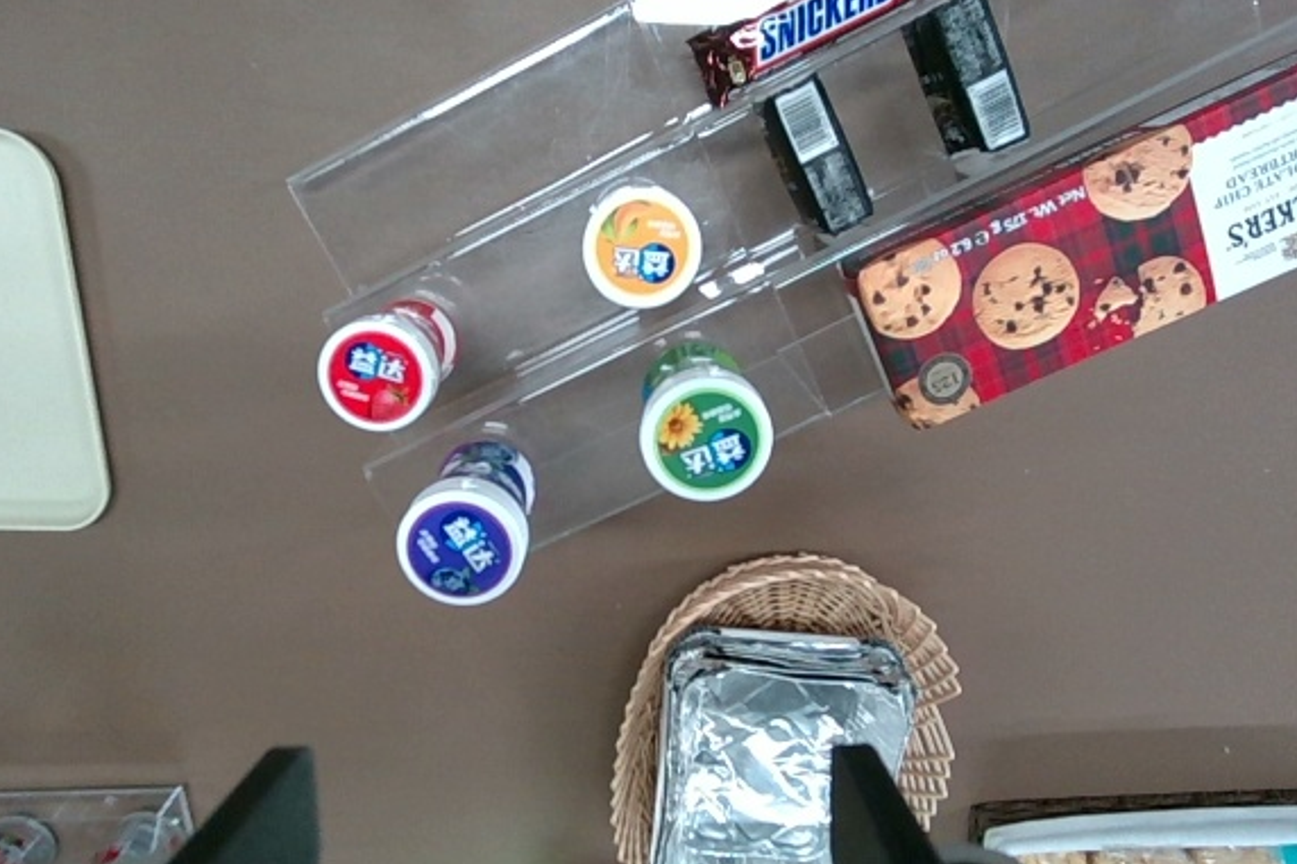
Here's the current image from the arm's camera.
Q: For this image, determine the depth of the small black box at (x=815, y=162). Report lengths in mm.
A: Approx. 404 millimeters.
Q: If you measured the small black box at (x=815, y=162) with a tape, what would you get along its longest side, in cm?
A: Approx. 7 centimeters.
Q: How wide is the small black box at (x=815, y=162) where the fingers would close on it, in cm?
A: Approx. 3 centimeters.
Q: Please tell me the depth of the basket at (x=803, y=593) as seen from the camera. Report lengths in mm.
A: Approx. 617 millimeters.
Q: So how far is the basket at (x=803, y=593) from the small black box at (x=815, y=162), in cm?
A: Approx. 31 centimeters.
